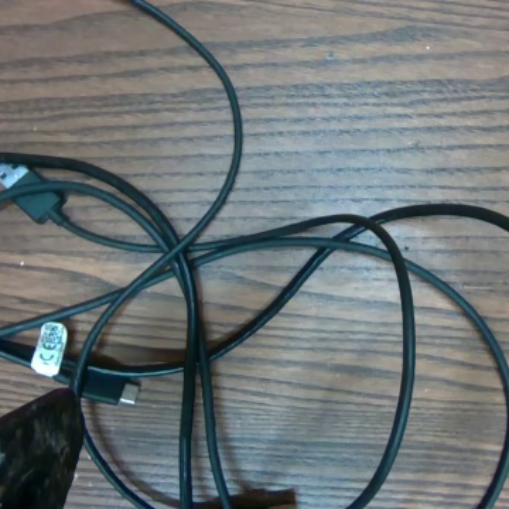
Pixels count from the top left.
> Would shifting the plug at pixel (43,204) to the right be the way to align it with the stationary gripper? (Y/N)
Y
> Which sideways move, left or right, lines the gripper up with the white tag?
left
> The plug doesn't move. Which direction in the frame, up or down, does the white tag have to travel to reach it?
up
